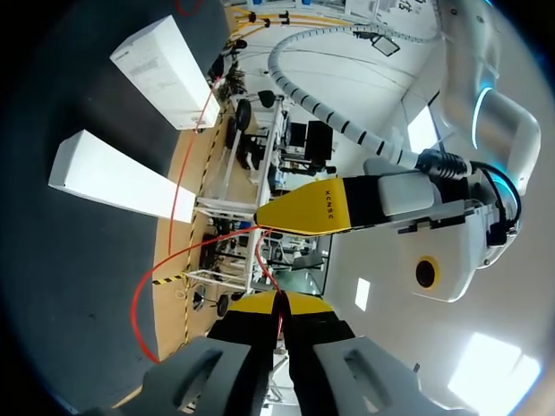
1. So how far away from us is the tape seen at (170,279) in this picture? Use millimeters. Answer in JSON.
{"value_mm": 1508}
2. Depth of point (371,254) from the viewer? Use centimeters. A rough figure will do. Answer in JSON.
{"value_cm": 320}
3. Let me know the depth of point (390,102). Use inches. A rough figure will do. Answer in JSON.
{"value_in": 95}
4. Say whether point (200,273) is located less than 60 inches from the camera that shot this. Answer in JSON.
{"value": false}
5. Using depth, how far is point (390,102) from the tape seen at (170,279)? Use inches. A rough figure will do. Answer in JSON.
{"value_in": 156}
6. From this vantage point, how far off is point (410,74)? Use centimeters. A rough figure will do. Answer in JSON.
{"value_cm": 168}
